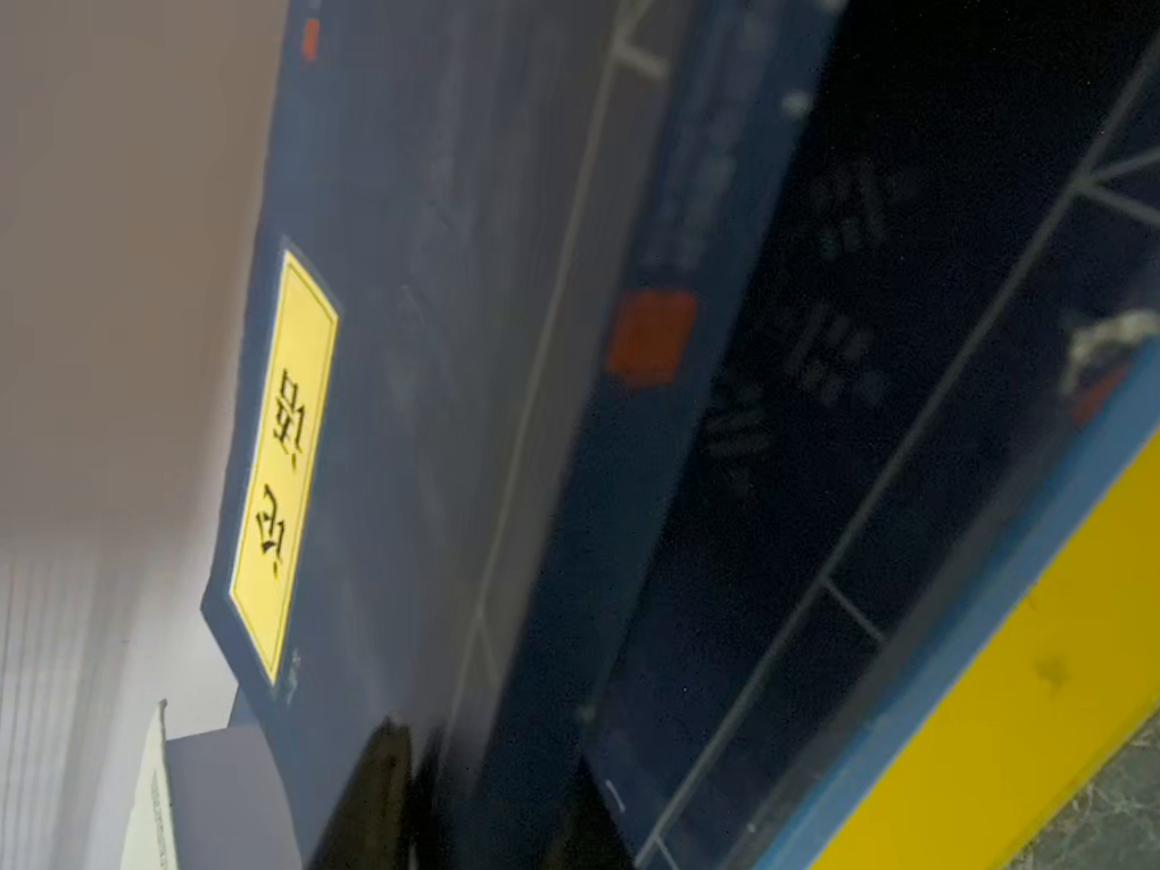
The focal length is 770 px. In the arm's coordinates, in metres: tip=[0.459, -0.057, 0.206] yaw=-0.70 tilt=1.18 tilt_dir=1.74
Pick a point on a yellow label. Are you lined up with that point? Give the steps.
Yellow label: at (299, 365)
Going straight down, the gripper lands at: (681, 718)
Gap right in the image ~ -0.062 m
Gap up in the image ~ 0.054 m
Image right, in the arm's axes = (cos(yaw), sin(yaw)) = (cos(-0.70), sin(-0.70)) = (0.765, -0.644)
Image up, in the arm's axes = (-sin(yaw), cos(yaw)) = (0.644, 0.765)
Move = gap right * image right + gap up * image up = -0.062 * (0.765, -0.644) + 0.054 * (0.644, 0.765) = (-0.013, 0.081) m
New position = tip + move = (0.459, -0.057) + (-0.013, 0.081) = (0.446, 0.024) m
Distance to move = sqrt((-0.013)**2 + 0.081**2) = 0.082 m
Lined up (within 0.02 m)? 0.082 >= 0.02, so no
